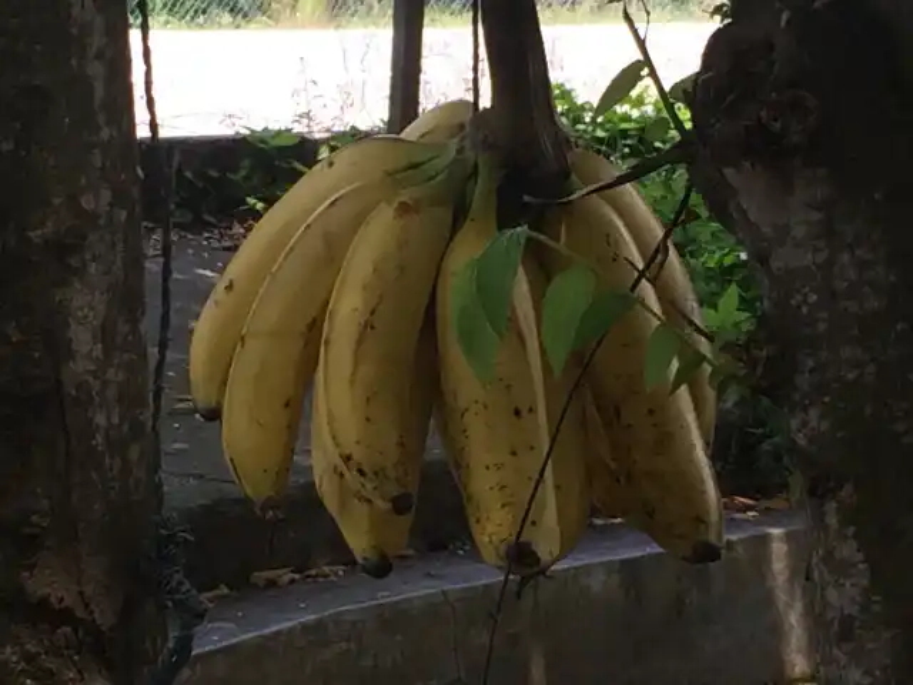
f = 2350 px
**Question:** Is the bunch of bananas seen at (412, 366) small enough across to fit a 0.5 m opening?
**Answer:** Yes

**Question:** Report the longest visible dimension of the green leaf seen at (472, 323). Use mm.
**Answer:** 50

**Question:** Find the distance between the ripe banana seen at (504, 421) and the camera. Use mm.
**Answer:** 1088

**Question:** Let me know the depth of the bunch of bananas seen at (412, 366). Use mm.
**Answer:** 1133

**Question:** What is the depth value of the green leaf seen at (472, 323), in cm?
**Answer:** 101.1

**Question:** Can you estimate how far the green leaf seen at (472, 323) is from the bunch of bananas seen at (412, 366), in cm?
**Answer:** 12.6

